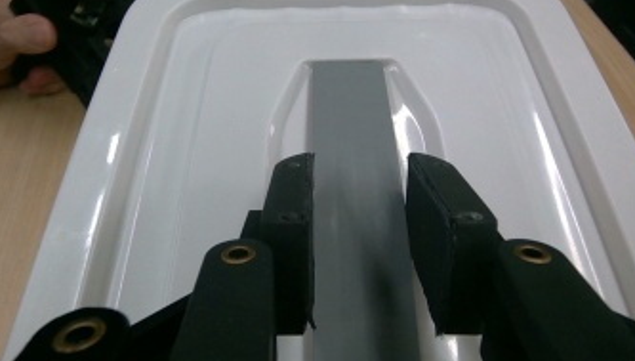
From the camera's viewpoint, the closer of the surface at (x=294, y=190) and the surface at (x=525, y=289) is the surface at (x=525, y=289).
The vector from the surface at (x=445, y=258) to the surface at (x=294, y=190) has a length of 0.032 meters.
The distance between the lens and the surface at (x=445, y=258) is 0.076 meters.
